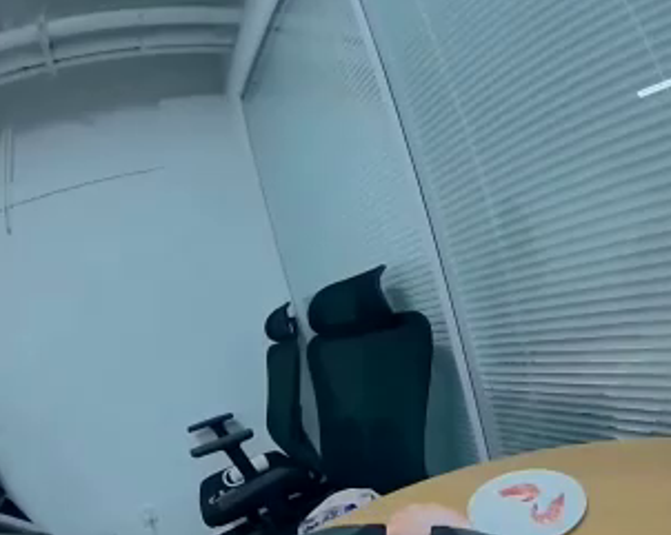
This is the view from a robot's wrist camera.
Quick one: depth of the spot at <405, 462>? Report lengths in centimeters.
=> 74.6
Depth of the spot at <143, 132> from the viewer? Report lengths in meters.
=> 1.857
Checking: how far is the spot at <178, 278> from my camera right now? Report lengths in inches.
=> 68.0
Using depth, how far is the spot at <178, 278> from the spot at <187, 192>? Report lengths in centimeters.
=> 46.8
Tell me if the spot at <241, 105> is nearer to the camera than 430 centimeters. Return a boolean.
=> True
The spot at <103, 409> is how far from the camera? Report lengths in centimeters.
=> 145.9
